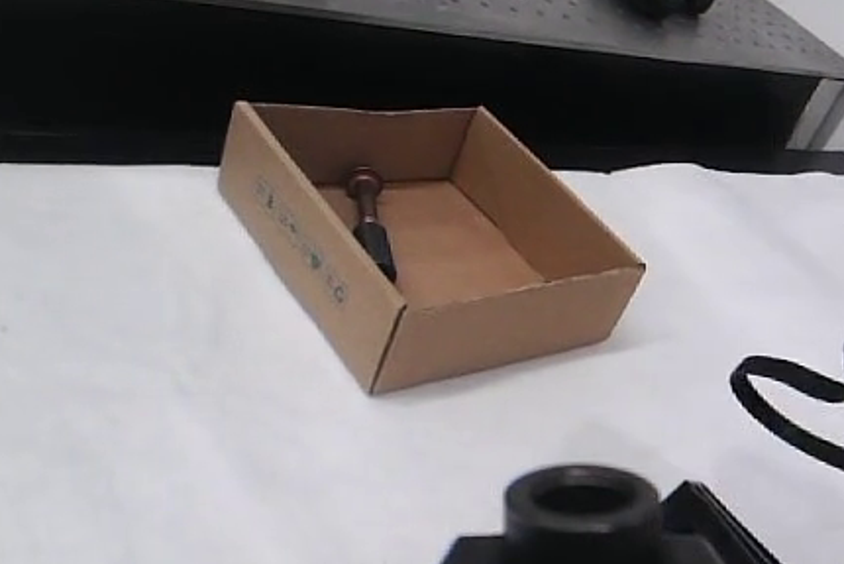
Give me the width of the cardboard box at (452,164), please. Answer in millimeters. 167
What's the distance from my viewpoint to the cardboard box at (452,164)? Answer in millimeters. 555
